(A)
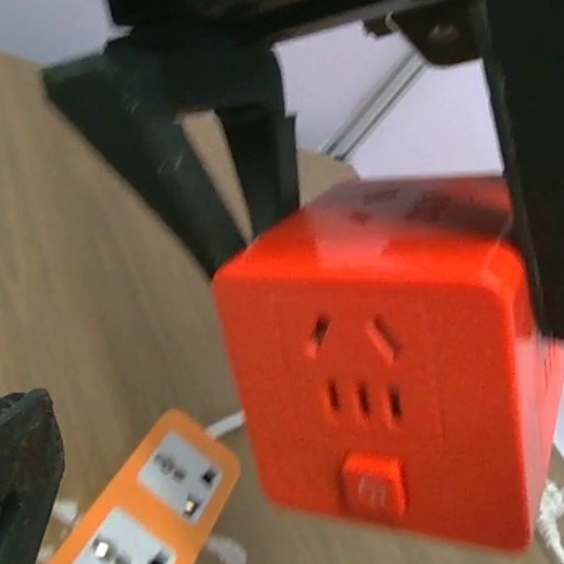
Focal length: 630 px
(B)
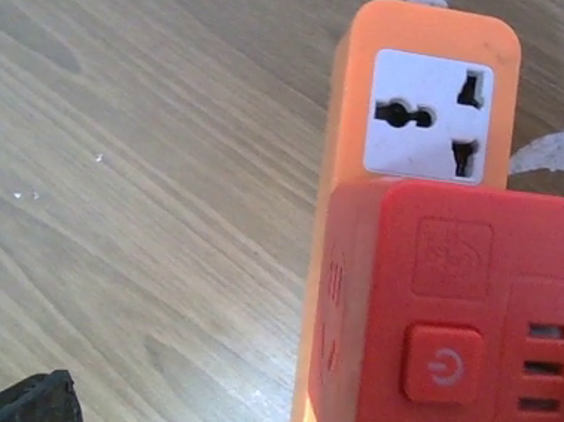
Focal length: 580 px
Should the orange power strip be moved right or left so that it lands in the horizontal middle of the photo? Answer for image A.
Right.
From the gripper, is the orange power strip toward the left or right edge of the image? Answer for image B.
Right.
